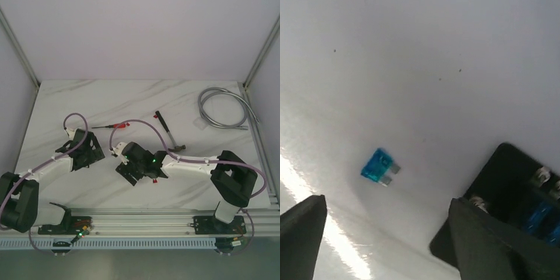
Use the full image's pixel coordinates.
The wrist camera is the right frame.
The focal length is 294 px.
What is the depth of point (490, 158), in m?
0.176
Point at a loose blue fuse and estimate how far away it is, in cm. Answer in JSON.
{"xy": [379, 167], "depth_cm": 17.7}
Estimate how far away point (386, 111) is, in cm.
17.0
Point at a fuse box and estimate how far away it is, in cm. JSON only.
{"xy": [526, 202], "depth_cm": 17.5}
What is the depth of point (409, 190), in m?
0.182
